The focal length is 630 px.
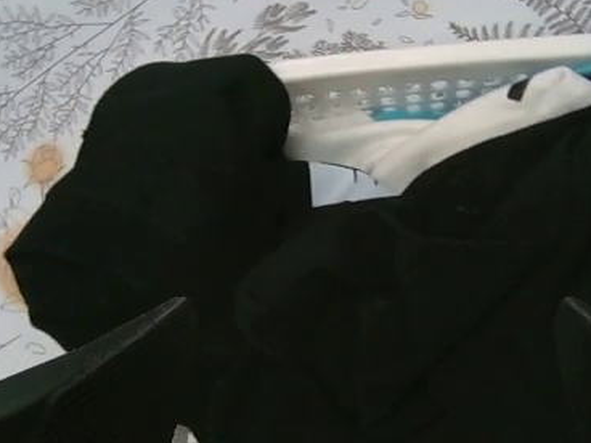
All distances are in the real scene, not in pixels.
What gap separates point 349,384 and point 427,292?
0.161 ft

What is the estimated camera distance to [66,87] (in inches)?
14.15

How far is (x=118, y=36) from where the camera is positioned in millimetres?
357

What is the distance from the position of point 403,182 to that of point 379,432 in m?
0.106

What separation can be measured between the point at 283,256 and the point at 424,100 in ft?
0.337

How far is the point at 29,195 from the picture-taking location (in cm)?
36.0

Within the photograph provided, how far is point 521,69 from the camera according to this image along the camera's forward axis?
9.64 inches

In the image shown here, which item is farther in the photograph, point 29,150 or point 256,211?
point 29,150

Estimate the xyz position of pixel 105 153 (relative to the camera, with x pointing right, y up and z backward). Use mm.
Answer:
(-72, 26, -253)

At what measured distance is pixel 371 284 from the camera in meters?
0.204

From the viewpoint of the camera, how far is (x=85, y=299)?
244 mm

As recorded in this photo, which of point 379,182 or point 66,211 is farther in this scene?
point 379,182

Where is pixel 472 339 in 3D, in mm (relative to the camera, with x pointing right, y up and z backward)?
(57, -38, -197)

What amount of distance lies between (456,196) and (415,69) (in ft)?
0.220

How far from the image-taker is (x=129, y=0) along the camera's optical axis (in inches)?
14.06

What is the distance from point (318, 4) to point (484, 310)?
216mm

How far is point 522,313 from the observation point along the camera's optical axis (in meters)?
0.192

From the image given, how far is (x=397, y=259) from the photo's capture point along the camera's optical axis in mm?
196

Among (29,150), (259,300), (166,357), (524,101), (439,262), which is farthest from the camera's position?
(29,150)

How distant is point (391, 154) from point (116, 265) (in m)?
0.119

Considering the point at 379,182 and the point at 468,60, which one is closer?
the point at 468,60

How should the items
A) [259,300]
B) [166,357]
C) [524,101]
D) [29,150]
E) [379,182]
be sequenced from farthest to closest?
[29,150], [379,182], [524,101], [259,300], [166,357]

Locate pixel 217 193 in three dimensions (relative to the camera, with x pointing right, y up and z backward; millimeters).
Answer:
(-29, 11, -247)
